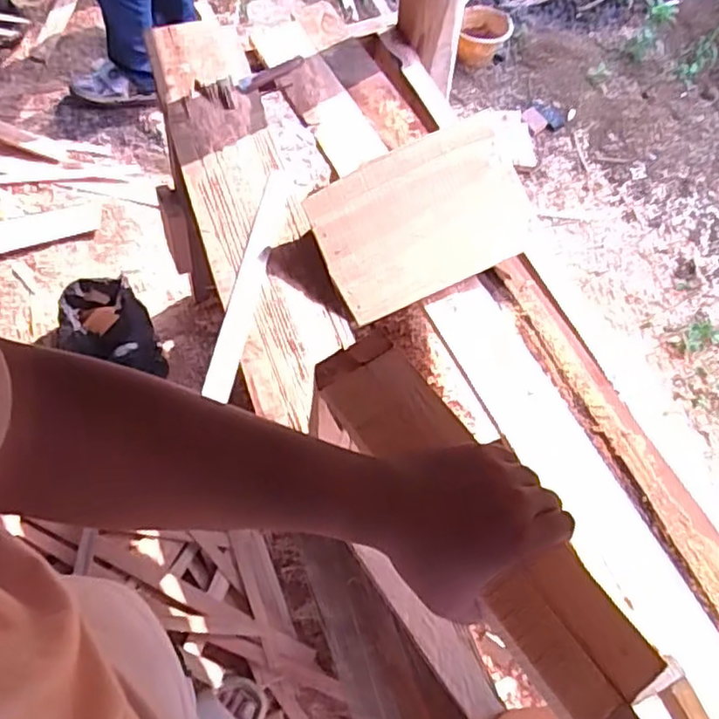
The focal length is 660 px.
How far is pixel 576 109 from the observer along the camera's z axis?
2.39m

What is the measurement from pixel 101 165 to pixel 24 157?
7.94 inches

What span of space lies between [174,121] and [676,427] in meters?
1.85

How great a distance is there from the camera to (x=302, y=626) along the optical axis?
1.30m

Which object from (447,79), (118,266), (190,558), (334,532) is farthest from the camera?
(118,266)

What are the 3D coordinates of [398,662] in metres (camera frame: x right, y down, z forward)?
(0.041, 0.324, 0.702)

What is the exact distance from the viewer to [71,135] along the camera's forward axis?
189.7 centimetres

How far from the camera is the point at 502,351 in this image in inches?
34.83

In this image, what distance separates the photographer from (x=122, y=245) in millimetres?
1753

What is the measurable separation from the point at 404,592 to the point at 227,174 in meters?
0.65

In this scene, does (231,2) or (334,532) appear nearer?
(334,532)

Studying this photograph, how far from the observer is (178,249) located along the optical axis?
136.3 cm

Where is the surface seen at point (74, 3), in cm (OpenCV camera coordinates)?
(-82.8, -103.3, 191.0)

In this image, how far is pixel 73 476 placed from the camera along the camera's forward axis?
14.94 inches

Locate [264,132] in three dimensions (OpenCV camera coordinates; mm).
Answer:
(-145, -349, 1009)

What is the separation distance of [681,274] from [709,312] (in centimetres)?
15.8

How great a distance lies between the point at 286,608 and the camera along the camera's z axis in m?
1.31

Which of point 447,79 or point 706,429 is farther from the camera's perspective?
point 706,429

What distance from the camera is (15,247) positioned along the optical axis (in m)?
1.76

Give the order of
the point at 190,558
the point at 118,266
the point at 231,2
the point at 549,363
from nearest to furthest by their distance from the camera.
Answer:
the point at 549,363 < the point at 190,558 < the point at 118,266 < the point at 231,2

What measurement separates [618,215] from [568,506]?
5.926 feet

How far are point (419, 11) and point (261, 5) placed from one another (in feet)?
4.08
